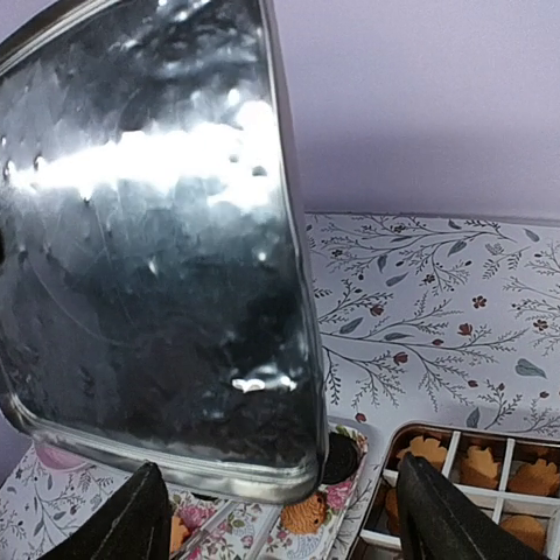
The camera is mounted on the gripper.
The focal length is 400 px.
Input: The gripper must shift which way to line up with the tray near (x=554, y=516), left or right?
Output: Pretty sure it's right.
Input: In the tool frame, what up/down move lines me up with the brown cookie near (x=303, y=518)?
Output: Shift 219 millimetres down.
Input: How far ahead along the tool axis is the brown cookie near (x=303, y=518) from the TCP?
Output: About 115 millimetres, forward only.
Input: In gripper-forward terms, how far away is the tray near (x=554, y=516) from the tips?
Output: About 42 millimetres along the axis.
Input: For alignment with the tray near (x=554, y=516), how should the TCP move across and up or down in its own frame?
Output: It's 189 millimetres right and 144 millimetres down.
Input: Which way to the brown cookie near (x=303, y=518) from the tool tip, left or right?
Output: right
